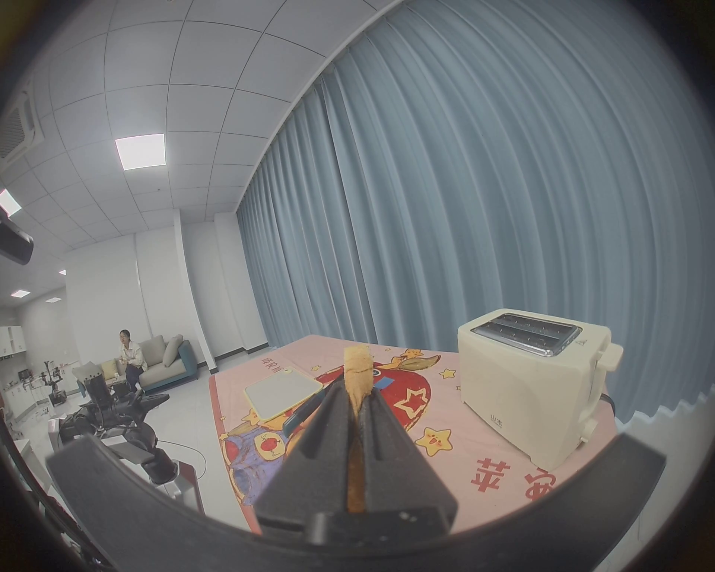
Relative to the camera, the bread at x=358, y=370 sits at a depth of 8.4 cm.
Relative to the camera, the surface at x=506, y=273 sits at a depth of 73.6 cm.
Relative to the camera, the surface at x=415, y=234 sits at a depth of 101.1 cm.
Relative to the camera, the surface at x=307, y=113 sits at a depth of 139.6 cm.
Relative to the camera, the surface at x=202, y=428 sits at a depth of 125.4 cm.
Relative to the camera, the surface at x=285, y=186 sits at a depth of 187.8 cm.
